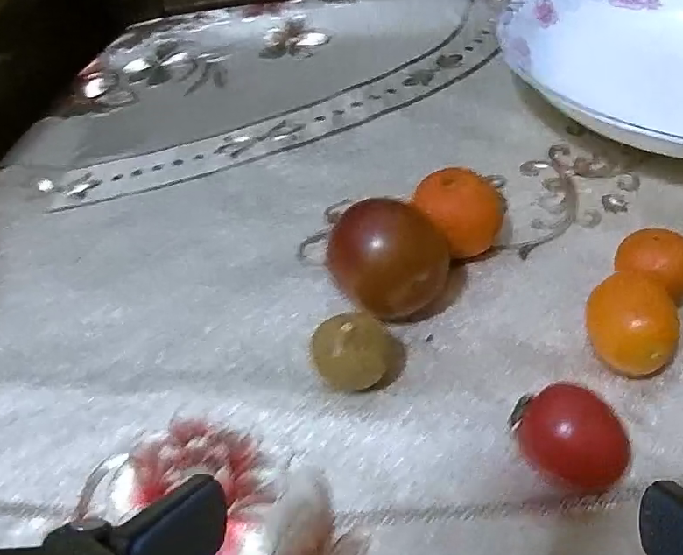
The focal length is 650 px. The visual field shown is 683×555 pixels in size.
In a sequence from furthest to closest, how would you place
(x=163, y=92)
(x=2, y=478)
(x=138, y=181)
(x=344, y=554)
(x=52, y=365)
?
1. (x=163, y=92)
2. (x=138, y=181)
3. (x=52, y=365)
4. (x=2, y=478)
5. (x=344, y=554)

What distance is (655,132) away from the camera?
236mm

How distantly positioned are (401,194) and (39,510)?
187 millimetres

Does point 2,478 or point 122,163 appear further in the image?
point 122,163

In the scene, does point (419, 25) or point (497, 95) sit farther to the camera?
point (419, 25)

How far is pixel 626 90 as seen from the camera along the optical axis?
30.2 centimetres

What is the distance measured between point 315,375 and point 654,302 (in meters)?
0.114

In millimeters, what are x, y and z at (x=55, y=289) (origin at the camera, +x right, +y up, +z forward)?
(-119, -3, 253)

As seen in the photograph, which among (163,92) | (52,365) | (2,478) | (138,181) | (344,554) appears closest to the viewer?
(344,554)

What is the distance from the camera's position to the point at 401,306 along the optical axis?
8.47 inches

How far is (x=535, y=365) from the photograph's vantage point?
210 millimetres

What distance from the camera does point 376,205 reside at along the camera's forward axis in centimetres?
21.6

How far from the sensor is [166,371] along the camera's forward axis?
22.2 centimetres

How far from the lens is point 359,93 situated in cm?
33.0

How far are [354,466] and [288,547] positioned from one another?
0.106 ft

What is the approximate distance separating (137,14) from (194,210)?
21.6cm

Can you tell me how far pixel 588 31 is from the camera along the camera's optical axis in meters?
0.335

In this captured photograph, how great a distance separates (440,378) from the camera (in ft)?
0.693

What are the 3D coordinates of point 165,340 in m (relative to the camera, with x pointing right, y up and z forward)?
(-0.065, -0.022, 0.232)

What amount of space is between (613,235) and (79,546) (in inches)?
8.90

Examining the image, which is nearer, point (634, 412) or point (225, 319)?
point (634, 412)

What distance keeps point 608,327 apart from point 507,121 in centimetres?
14.5

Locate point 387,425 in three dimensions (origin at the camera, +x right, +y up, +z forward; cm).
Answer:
(1.4, -4.7, 20.1)
